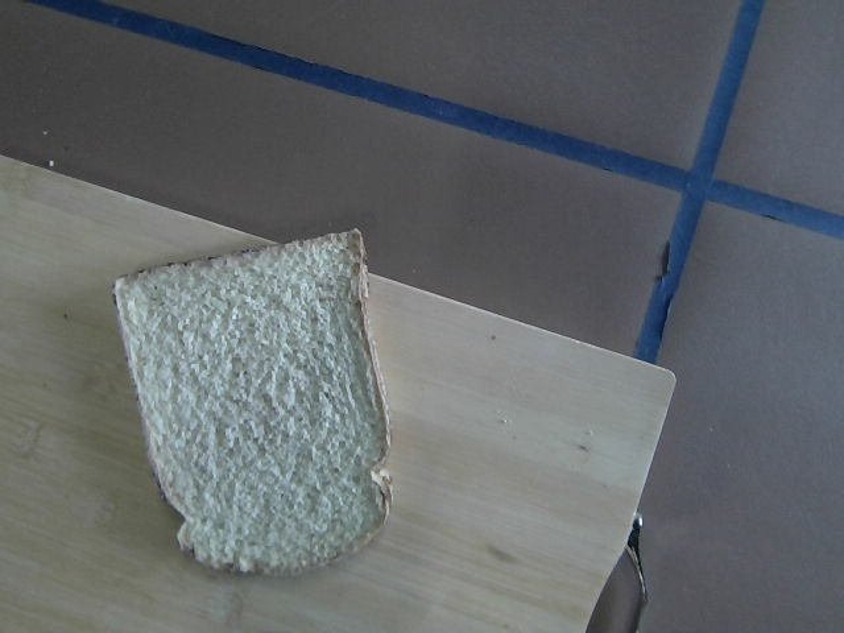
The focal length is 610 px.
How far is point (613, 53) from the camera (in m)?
0.267
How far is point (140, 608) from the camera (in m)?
0.236
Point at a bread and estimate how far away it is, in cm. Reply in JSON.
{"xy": [251, 350], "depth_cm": 23.6}
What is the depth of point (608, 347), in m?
0.252
